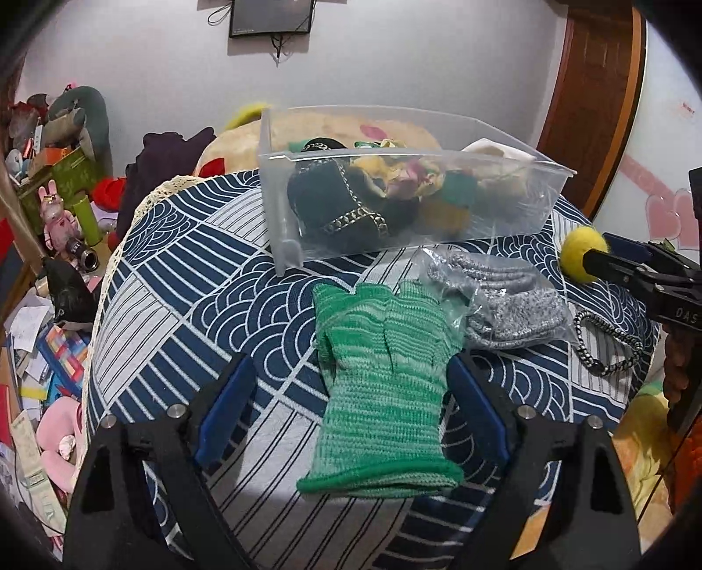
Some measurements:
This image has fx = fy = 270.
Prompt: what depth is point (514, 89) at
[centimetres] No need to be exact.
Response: 133cm

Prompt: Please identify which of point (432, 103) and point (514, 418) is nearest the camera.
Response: point (514, 418)

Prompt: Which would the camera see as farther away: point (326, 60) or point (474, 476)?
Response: point (326, 60)

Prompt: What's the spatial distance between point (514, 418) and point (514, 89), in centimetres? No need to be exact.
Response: 227cm

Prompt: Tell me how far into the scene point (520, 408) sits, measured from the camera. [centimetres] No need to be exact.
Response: 7cm

